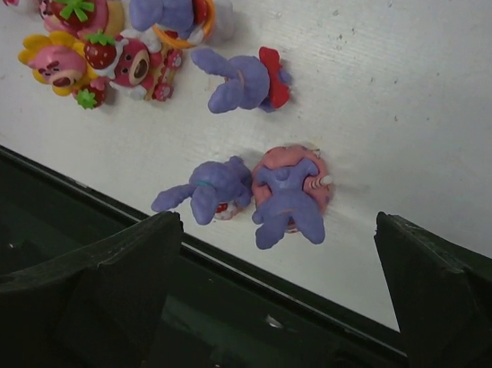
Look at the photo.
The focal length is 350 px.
Tell me the sideways offset of the strawberry @ column 99, row 52 relative to the end effector. Use inches.
Probably 4.5 in to the left.
What distance separates the strawberry @ column 99, row 52 from the camera? Use inches.
Close to 9.0 in.
